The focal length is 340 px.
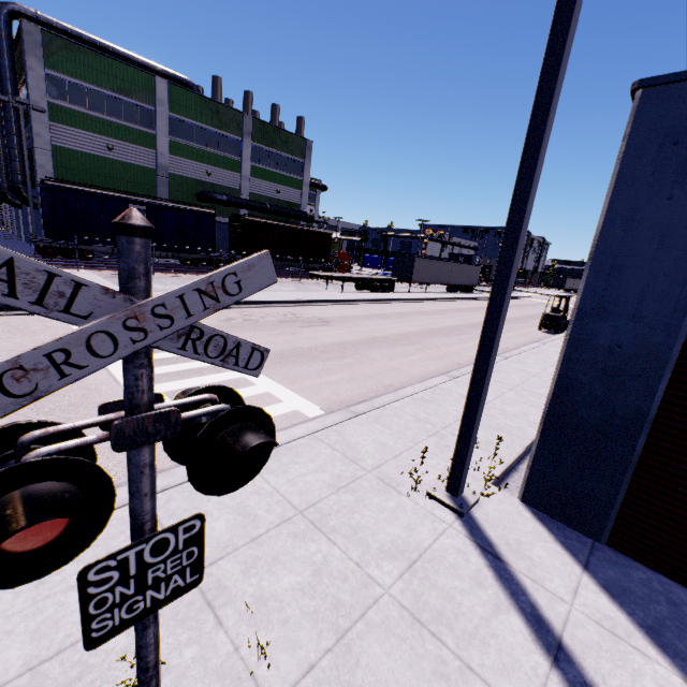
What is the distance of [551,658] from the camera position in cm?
278

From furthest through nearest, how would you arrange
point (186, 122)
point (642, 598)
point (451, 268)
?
point (451, 268) → point (186, 122) → point (642, 598)

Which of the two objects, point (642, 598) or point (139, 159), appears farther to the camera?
point (139, 159)

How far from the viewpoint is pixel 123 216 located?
1.11 metres

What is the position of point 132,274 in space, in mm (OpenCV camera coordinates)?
(-707, -232, 1151)

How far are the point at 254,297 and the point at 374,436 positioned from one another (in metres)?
14.5

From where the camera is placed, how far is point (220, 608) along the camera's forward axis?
2846 millimetres

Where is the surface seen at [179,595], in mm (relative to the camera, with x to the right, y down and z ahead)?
(-776, 1193, 1628)

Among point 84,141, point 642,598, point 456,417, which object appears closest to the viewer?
point 642,598

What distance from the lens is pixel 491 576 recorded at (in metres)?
3.45

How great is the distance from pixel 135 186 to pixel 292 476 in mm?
33379

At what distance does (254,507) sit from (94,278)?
19.9 metres

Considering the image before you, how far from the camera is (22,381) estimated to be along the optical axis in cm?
98

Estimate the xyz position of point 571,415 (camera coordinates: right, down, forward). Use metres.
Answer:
(2.74, 0.87, 4.13)

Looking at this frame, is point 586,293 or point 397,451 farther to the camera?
point 397,451

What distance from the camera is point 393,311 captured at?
2167 cm

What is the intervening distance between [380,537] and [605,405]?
2.94m

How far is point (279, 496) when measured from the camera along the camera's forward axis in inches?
165

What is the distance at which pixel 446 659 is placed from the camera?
268 cm

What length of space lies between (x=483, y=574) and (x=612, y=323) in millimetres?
2995

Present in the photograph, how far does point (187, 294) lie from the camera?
125 cm

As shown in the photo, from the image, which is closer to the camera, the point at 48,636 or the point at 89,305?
the point at 89,305

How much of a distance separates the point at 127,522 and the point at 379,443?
3525 mm
